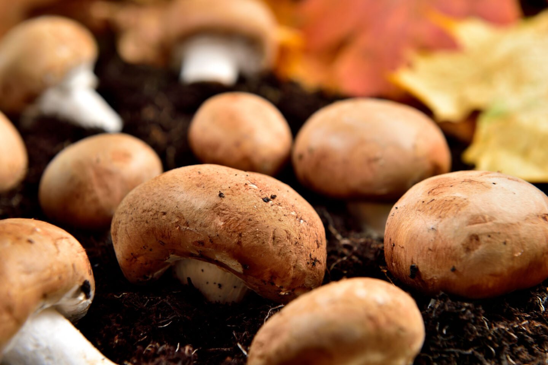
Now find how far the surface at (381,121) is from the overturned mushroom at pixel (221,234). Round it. I get 7 centimeters.
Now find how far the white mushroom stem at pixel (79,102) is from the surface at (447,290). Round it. I get 15 centimeters.
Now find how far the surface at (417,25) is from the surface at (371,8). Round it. I get 2 centimeters.
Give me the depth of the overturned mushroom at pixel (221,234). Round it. Around 17 centimeters.
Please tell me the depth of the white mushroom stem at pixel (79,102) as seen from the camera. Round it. 26 centimeters, roughly.
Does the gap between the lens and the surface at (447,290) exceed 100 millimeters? yes
